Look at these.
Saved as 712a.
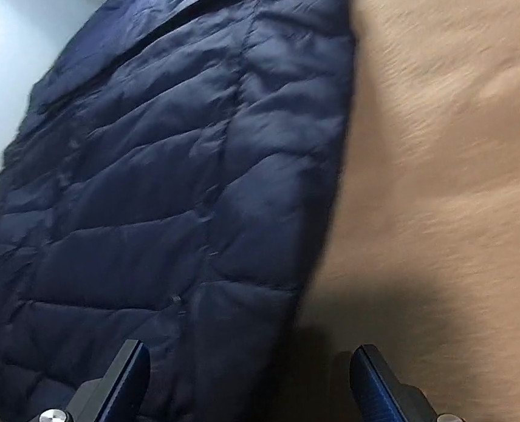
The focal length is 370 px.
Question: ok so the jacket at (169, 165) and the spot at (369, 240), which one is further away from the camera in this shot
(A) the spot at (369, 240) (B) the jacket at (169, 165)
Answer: B

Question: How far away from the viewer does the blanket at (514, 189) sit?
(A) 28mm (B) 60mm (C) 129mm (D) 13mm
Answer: C

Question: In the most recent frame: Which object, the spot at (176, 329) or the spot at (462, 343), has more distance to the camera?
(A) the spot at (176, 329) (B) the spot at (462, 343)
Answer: A

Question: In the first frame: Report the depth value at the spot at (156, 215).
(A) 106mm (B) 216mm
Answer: B

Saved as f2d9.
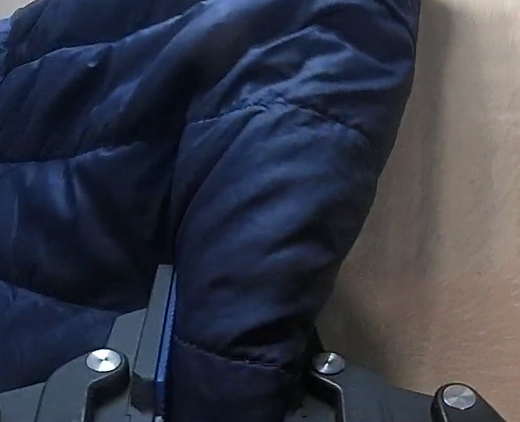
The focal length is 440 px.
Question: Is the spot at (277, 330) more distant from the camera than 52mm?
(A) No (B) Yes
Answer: B

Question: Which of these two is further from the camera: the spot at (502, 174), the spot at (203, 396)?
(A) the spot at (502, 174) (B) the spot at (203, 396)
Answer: A

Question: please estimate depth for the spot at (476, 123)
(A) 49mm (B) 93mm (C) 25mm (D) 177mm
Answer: D

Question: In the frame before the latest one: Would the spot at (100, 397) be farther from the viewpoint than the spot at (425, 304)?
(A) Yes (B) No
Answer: B

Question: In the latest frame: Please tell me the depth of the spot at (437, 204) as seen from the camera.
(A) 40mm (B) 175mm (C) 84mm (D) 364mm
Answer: B

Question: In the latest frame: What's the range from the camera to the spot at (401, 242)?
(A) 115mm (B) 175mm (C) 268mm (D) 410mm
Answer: B

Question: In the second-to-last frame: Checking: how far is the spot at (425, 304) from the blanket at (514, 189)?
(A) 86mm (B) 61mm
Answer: B

